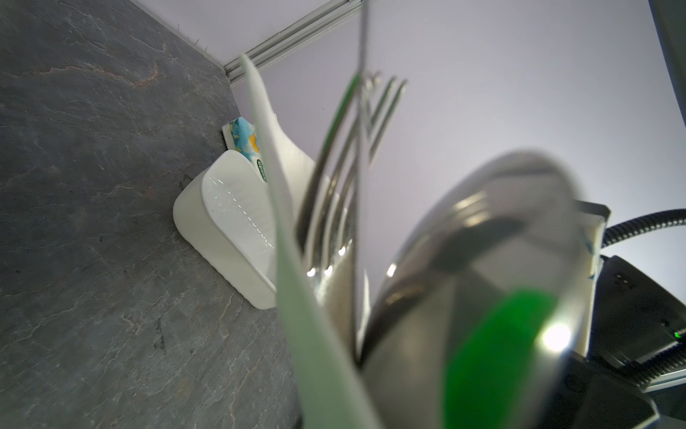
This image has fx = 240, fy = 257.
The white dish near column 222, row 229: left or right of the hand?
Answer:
Left
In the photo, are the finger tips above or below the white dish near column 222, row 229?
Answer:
Below
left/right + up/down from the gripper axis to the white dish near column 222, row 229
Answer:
5.9 inches left, 2.5 inches down
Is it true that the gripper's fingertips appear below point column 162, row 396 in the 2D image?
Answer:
No
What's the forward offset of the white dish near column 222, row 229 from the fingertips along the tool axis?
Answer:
7.7 inches
